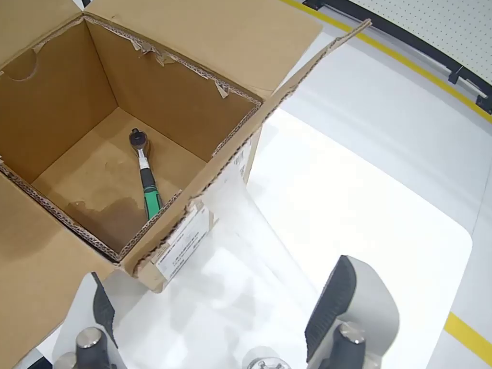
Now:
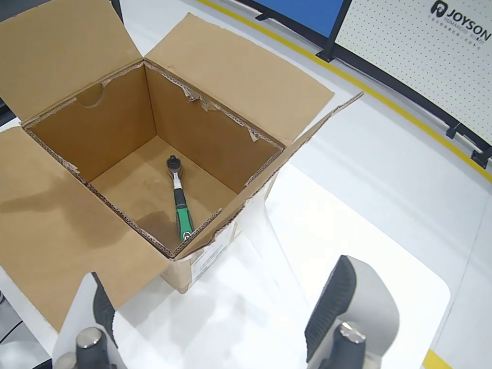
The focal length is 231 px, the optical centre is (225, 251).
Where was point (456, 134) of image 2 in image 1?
[459, 78]
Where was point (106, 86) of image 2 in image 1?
[39, 52]
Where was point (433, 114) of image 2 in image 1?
[433, 59]
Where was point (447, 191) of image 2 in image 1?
[453, 140]
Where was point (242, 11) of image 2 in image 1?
out of view
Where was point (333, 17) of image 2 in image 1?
out of view
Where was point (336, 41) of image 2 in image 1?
out of view
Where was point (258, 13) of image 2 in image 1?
out of view
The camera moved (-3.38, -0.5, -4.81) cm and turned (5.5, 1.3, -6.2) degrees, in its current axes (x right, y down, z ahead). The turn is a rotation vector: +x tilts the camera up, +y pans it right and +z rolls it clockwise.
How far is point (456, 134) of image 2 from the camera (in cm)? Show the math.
In image 1: (459, 78)
Lens distortion: too large to triangulate
Estimated depth ≈ 164.5 cm
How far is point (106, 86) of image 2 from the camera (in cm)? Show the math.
In image 1: (39, 52)
Lens distortion: too large to triangulate
Estimated depth ≈ 35.3 cm
